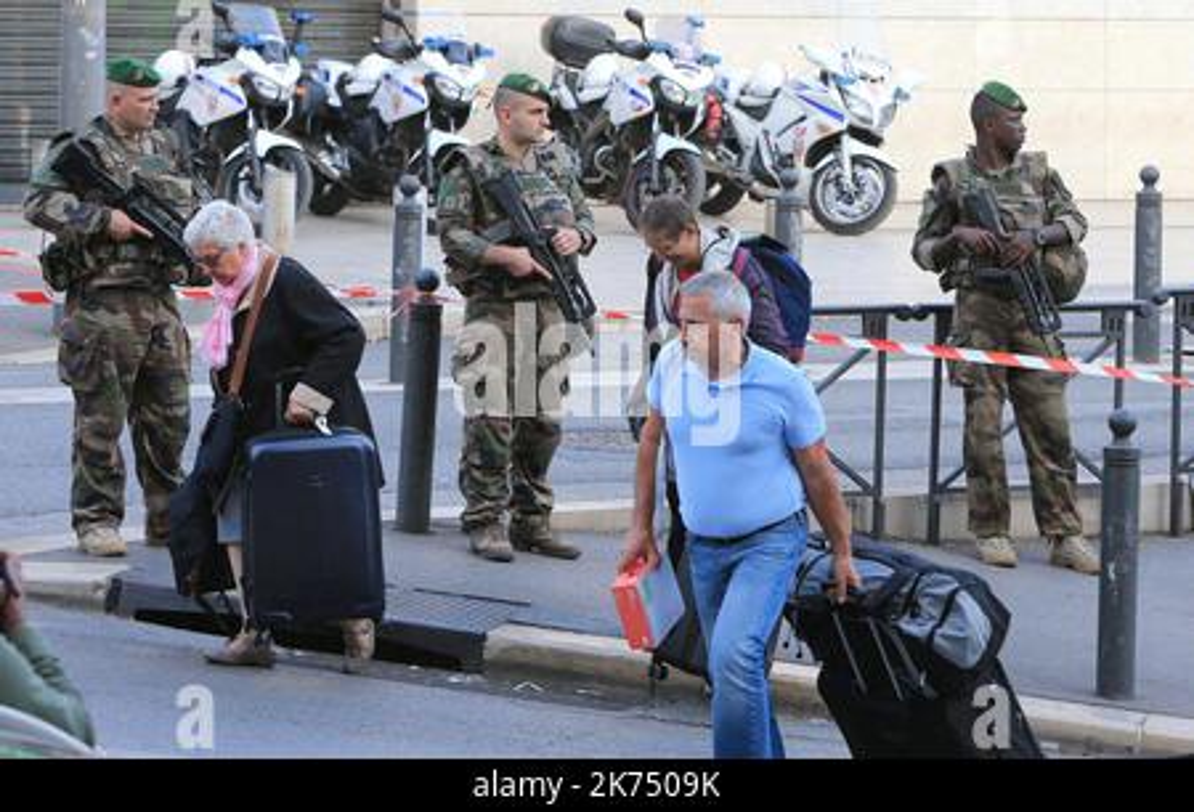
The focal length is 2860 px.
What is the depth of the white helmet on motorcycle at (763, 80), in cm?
2237.5
